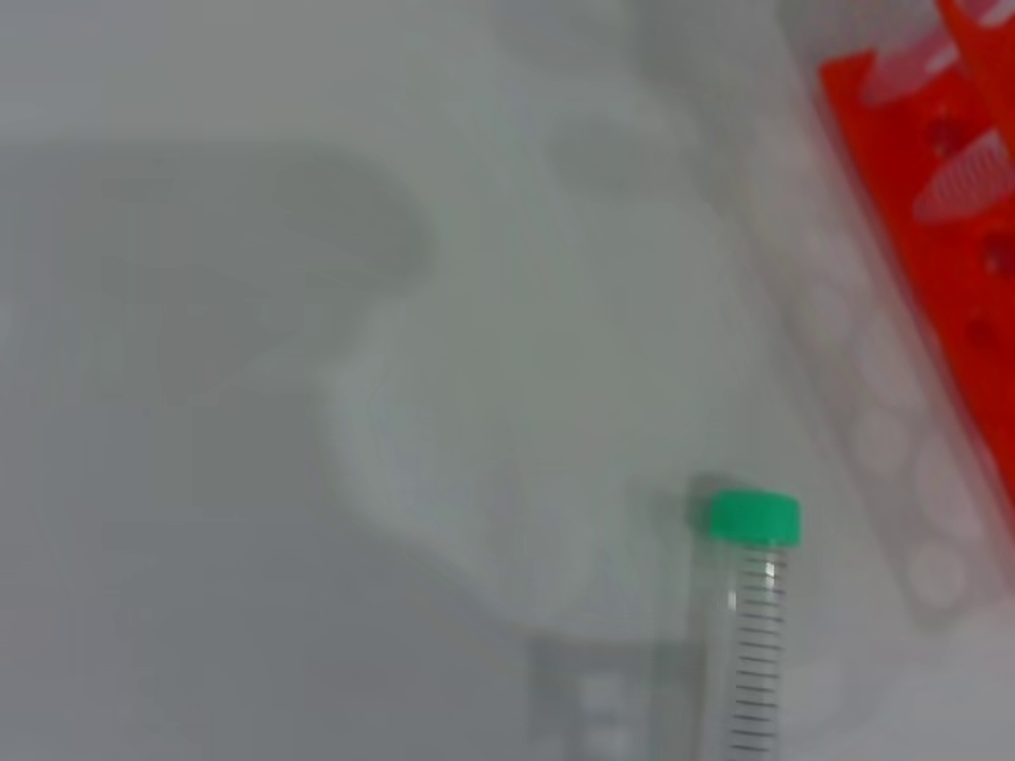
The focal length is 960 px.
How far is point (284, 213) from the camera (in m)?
0.207
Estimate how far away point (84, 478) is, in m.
0.187
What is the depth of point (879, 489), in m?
0.230
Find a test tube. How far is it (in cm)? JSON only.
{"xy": [752, 527], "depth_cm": 21.0}
